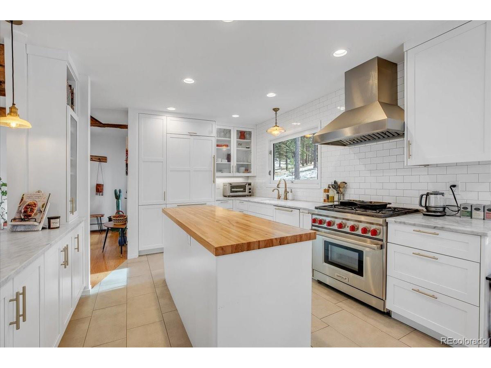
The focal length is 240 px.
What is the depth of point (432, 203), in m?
2.170
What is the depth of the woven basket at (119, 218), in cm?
457.0
